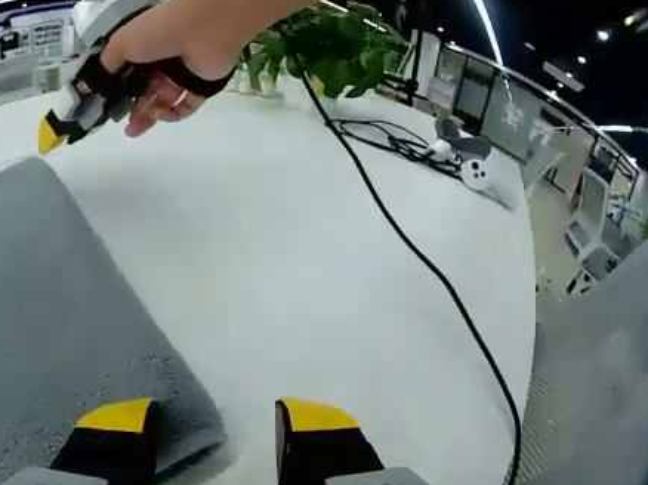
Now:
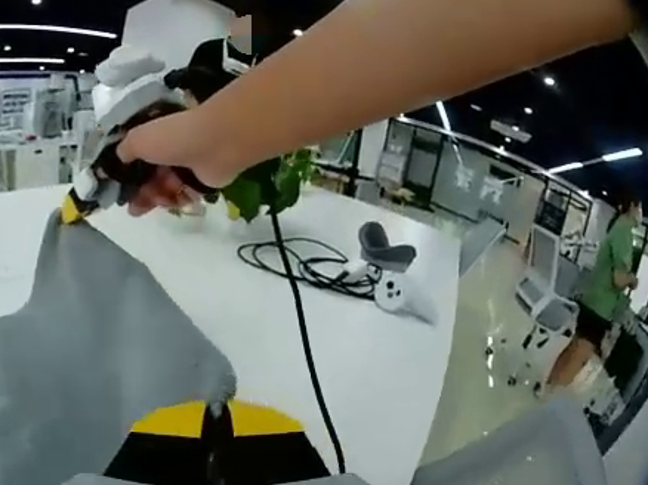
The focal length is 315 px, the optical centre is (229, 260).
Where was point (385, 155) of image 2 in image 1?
[436, 81]
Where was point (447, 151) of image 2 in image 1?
[498, 86]
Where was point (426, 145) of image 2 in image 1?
[478, 77]
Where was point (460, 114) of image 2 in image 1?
[514, 52]
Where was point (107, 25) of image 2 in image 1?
out of view
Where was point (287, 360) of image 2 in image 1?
[403, 204]
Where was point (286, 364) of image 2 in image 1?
[404, 207]
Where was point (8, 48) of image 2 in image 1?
out of view
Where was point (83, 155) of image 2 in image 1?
hidden
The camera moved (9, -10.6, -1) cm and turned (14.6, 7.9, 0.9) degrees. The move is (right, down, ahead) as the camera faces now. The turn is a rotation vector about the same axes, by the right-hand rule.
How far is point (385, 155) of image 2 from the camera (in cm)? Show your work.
In image 1: (436, 81)
Lens distortion: too large to triangulate
Depth ≈ 581.1 cm
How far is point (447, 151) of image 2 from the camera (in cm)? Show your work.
In image 1: (498, 86)
Lens distortion: too large to triangulate
Depth ≈ 474.4 cm
